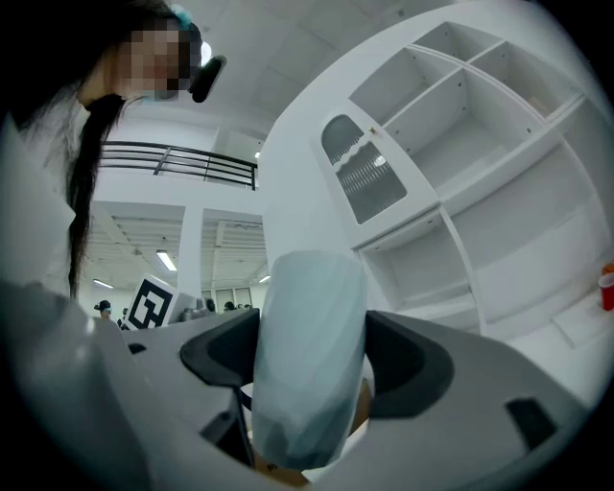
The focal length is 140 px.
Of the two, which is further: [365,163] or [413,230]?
[365,163]

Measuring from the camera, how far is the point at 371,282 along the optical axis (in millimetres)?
425

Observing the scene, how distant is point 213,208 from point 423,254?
6.604 ft

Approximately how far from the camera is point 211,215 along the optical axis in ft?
5.36

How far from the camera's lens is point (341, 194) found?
1.689 feet

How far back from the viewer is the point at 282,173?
60.24 inches

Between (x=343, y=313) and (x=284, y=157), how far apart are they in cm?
180.8

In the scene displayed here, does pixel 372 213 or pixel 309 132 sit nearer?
pixel 372 213

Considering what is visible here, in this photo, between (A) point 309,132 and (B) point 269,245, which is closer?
(A) point 309,132

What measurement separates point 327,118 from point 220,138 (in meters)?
4.27

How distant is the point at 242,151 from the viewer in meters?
3.78

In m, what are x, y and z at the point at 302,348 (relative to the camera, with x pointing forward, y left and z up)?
(0.063, 0.004, -0.052)

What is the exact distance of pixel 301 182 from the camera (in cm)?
121.3

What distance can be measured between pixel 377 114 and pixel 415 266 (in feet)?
2.52

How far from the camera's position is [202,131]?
99.93 inches

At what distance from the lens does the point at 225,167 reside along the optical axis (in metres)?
2.15

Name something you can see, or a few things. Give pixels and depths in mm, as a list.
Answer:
- pale blue cup [307,355]: 62 mm

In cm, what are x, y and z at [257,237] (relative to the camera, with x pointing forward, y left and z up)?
(290.6, 108.9, 11.6)
